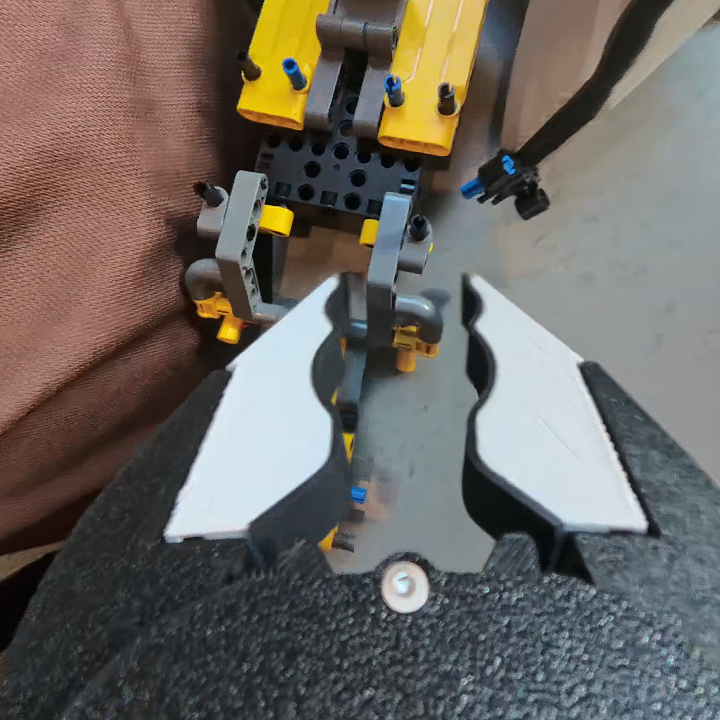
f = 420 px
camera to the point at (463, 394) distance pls ~15.4 centimetres
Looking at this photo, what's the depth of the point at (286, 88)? ~12.8 centimetres
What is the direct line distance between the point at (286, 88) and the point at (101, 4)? ~6.3 centimetres
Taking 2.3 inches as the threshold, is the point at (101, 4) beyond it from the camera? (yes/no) yes
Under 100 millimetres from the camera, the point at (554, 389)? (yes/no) yes
